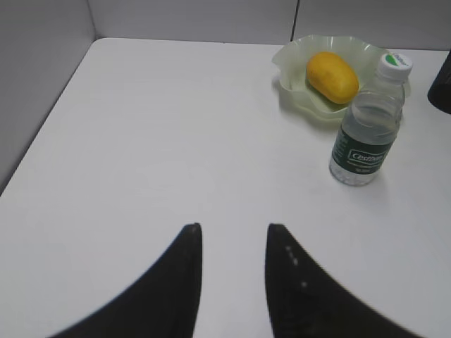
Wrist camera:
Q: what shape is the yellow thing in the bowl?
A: rounded oval
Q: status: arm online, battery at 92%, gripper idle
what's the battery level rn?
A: The battery is at 92%.
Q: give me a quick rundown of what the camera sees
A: A mostly empty white surface, with a pale green bowl holding a yellow item near the top right and a clear bottle with a white cap and green label in front of it. A dark object is cut off at the right edge. Two dark gripper fingers poke in from the bottom.
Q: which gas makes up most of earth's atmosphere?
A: nitrogen
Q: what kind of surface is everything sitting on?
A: It's all on a plain white tabletop.
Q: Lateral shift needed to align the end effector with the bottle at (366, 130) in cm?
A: 15.2 centimeters right.
